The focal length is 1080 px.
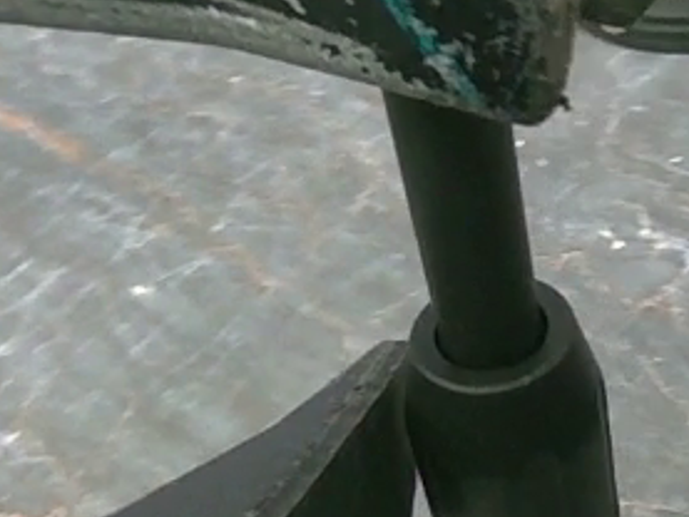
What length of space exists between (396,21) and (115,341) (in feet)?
0.93

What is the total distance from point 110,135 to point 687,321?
230mm

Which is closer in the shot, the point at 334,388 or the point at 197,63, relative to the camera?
the point at 334,388

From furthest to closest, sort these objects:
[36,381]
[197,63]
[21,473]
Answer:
[197,63] > [36,381] > [21,473]

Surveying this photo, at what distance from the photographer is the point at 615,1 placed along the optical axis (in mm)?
89

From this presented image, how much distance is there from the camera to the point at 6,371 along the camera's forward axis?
35.5 cm

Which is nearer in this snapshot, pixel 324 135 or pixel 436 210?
pixel 436 210

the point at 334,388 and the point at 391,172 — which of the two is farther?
the point at 391,172

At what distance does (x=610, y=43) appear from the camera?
398 mm

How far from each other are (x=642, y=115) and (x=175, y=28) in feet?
0.98

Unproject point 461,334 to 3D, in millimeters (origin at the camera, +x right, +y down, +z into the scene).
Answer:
(13, 8, 116)

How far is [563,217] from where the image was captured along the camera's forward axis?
0.34 meters

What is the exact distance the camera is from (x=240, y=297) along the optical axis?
13.86 inches

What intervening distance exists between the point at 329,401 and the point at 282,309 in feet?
0.73

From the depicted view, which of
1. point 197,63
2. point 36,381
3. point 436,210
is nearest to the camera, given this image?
point 436,210

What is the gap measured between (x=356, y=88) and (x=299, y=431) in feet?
1.03

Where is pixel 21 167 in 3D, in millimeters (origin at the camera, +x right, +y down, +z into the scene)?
(-112, -33, 425)

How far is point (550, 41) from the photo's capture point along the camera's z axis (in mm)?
77

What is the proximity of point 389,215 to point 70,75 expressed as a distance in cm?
16.5

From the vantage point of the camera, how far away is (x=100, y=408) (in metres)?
0.34

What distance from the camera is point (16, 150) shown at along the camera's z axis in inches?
17.00

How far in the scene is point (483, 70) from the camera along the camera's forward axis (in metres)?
0.08

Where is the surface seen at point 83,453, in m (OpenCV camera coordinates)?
(-0.070, 0.054, 0.325)
